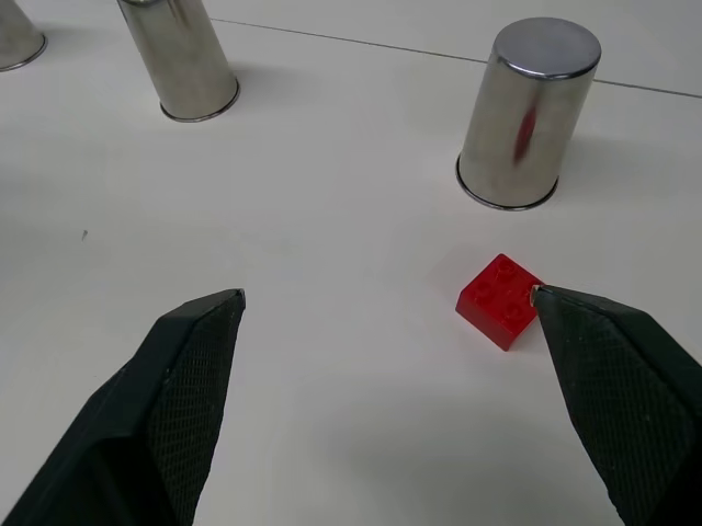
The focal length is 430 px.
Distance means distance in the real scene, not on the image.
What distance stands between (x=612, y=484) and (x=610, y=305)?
0.031 meters

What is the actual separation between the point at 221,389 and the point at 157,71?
10.54 inches

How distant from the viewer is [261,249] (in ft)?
0.805

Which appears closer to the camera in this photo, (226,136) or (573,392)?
(573,392)

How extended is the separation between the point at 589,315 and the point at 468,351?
128 mm

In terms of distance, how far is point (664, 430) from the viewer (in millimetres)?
62

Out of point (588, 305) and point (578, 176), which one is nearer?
point (588, 305)

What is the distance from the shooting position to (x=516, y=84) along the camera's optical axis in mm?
198

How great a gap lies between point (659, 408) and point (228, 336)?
0.076 meters

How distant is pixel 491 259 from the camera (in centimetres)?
23.4

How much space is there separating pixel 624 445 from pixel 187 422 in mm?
71

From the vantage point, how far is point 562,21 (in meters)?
0.205

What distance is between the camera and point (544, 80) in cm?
19.2

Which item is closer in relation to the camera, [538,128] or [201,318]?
[201,318]

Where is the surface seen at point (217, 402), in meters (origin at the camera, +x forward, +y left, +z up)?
(0.081, 0.024, -0.026)

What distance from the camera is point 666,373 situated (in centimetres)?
6.3

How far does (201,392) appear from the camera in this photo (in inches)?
2.89

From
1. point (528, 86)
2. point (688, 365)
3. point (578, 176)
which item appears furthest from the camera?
point (578, 176)

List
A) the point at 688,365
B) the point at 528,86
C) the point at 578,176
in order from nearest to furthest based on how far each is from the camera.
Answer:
the point at 688,365
the point at 528,86
the point at 578,176

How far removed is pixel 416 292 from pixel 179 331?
166mm

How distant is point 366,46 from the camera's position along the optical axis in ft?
1.120

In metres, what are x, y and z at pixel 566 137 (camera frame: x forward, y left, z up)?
(0.223, -0.115, 0.065)

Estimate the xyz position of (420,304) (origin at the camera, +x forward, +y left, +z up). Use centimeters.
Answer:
(22.1, -3.8, -2.1)
